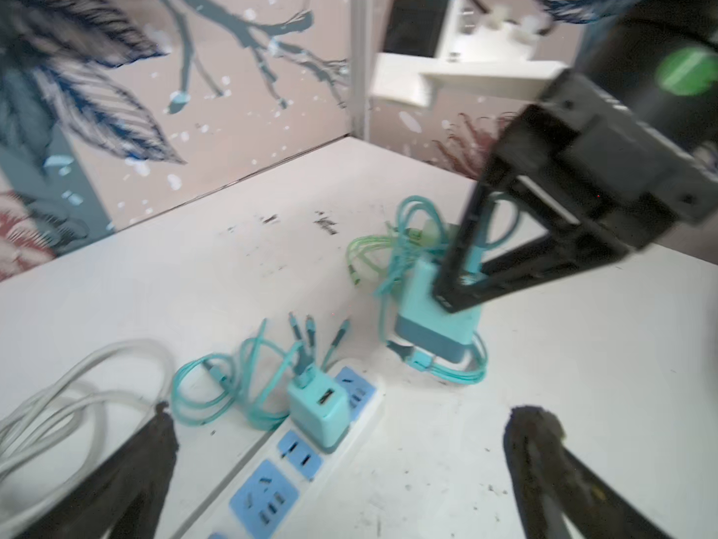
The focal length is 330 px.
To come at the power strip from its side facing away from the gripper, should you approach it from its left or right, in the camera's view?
left

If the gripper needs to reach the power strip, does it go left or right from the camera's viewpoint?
left

